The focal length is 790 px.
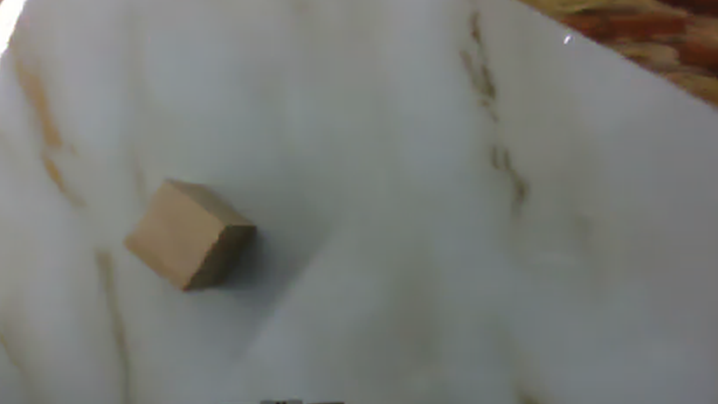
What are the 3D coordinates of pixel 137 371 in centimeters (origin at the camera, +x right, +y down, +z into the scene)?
(-9.0, 6.9, 31.4)

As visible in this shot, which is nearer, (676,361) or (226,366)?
(676,361)

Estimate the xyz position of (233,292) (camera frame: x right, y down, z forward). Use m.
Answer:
(-0.050, 0.036, 0.310)

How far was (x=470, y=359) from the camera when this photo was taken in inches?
11.51

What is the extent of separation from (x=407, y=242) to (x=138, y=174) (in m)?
0.115

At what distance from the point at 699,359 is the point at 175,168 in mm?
205

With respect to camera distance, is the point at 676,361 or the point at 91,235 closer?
the point at 676,361

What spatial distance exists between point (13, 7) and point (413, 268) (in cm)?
20.8

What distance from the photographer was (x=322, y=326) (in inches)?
11.92

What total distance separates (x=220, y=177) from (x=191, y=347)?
0.069 metres

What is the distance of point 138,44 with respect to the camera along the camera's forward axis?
1.065 feet

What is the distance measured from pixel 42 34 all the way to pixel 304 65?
11.9cm

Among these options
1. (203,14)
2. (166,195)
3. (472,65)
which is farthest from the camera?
(203,14)

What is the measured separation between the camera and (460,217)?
297 millimetres

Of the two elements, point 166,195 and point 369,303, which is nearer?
point 166,195

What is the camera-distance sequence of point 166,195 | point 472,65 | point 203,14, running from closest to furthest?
point 166,195 → point 472,65 → point 203,14

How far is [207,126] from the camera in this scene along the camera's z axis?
1.040 feet

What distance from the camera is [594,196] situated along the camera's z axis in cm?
28.9

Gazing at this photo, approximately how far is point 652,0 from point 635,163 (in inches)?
2.29

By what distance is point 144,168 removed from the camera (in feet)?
1.051

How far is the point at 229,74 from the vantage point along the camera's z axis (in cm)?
31.6

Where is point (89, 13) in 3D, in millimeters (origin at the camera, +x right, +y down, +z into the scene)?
(-115, -81, 330)

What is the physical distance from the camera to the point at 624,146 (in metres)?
0.288
